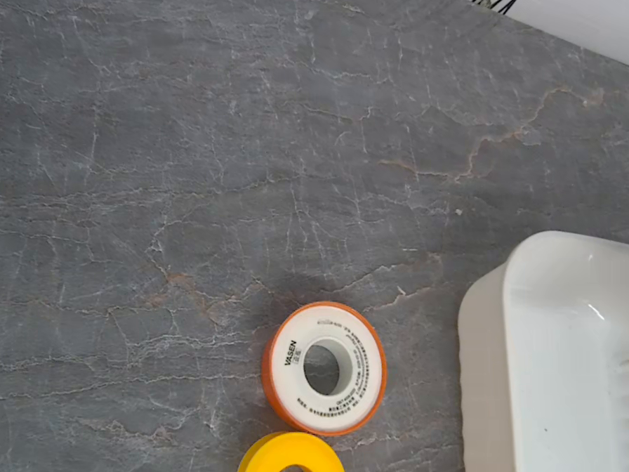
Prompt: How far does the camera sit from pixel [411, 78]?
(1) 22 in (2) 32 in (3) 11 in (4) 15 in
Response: 4

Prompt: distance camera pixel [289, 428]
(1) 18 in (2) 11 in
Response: 2

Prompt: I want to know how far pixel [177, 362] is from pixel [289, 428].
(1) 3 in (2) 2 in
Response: 1

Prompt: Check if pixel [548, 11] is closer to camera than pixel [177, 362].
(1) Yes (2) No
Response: 2

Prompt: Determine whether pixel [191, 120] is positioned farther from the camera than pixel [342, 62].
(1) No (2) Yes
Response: 1

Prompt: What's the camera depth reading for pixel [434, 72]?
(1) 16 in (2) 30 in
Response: 1

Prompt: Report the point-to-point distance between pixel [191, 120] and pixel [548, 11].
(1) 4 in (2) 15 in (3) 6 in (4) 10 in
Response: 2

